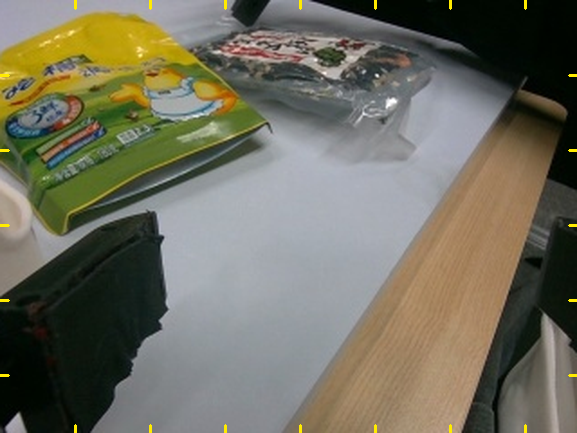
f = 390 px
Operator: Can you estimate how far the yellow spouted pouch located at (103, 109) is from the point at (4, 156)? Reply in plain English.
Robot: It comes to 5.8 centimetres.
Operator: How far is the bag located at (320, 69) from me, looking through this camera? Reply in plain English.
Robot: Maybe 28.3 centimetres.
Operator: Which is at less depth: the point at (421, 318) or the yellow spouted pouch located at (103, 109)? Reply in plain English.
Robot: That would be the point at (421, 318).
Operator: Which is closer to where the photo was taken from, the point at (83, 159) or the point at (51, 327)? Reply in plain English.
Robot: The point at (51, 327) sits closer.
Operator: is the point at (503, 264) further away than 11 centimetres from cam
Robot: Yes.
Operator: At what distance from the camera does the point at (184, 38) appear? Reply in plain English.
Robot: It's 39.4 centimetres away.
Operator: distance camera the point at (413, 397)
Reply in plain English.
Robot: Close to 16.7 centimetres.
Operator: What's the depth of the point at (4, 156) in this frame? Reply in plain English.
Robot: Looks like 22.7 centimetres.
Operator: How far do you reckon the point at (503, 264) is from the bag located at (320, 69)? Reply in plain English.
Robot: About 18.2 centimetres apart.
